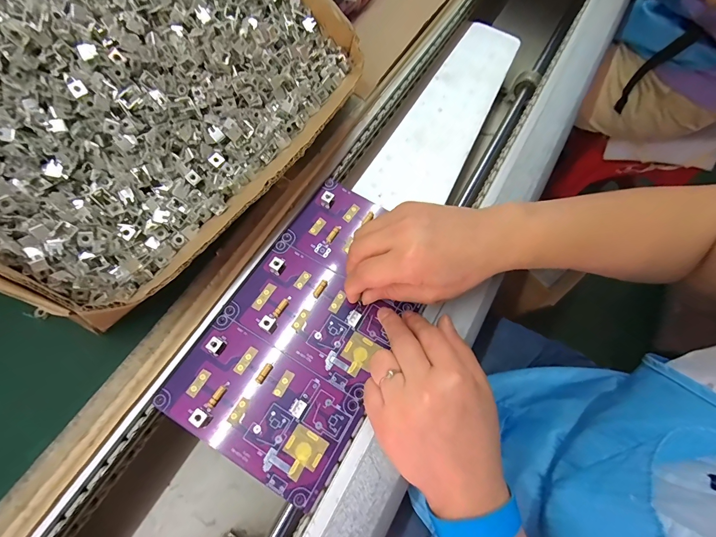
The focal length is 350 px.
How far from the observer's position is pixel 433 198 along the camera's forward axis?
0.42m

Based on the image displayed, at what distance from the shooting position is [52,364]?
373 mm

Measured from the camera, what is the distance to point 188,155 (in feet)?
0.99

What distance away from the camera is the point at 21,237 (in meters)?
0.25

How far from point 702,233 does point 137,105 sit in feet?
1.51

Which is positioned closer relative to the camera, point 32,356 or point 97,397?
point 97,397

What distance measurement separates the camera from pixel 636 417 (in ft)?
0.81

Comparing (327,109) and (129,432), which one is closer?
(129,432)

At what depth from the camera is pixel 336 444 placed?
26.7 cm

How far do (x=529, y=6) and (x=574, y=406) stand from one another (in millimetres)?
634

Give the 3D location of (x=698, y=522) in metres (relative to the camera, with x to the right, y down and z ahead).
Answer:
(0.192, 0.143, 0.196)

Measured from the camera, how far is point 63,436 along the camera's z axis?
0.805 feet

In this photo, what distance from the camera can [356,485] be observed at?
0.811 ft

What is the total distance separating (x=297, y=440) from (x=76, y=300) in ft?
0.62

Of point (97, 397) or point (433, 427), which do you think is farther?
point (97, 397)

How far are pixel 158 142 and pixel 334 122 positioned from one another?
167 millimetres

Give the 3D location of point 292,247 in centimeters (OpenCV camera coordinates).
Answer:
(-6.2, -2.0, 32.7)

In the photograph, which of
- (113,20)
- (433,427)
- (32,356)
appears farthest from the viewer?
(32,356)

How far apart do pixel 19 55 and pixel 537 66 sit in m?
0.67

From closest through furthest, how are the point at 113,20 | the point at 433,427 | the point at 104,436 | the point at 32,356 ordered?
the point at 433,427 < the point at 104,436 < the point at 113,20 < the point at 32,356

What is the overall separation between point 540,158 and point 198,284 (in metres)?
0.36

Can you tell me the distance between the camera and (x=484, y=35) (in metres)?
0.54

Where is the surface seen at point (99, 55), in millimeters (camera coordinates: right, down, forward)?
(-203, -167, 274)
